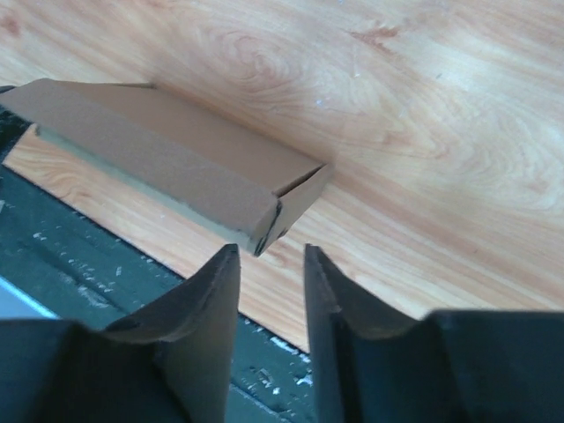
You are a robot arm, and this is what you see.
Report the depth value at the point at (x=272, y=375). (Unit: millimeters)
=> 288 millimeters
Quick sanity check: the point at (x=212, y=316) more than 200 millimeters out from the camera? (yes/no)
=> No
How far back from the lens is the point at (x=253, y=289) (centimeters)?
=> 27.0 centimeters
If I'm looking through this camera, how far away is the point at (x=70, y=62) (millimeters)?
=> 261 millimeters
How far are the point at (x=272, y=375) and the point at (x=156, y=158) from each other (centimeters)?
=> 20.7 centimeters
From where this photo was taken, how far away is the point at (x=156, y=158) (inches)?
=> 5.8 inches
